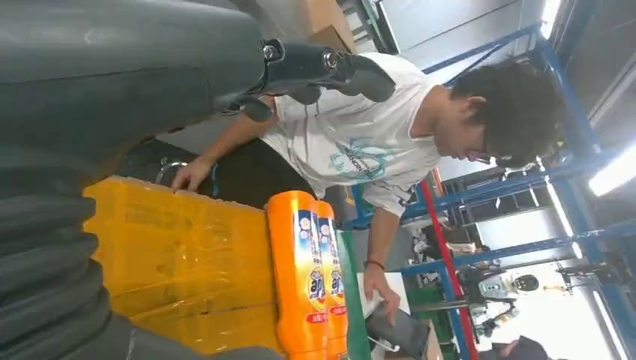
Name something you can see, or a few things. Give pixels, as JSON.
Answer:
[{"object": "window", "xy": [577, 323]}, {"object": "ceiling strip light", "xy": [617, 171]}]

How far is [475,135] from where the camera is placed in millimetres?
628

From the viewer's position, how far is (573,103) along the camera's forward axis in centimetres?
226.9

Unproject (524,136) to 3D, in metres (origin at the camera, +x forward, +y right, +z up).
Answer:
(0.584, 0.371, 0.084)

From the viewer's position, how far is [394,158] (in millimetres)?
755

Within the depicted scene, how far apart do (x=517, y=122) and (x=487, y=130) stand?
51 mm

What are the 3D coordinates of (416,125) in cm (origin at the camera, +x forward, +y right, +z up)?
(69.9, 20.5, 12.3)

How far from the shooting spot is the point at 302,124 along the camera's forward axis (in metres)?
0.76

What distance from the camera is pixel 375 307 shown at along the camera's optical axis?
92.9 centimetres

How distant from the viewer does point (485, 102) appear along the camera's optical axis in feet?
1.98

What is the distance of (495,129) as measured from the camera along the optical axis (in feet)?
1.97

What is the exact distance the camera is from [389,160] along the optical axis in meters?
0.76
